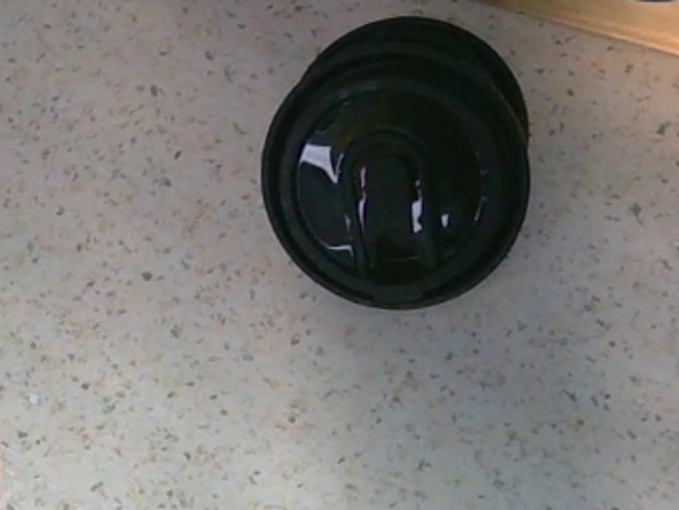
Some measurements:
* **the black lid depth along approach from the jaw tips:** 15 centimeters
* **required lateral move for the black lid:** right
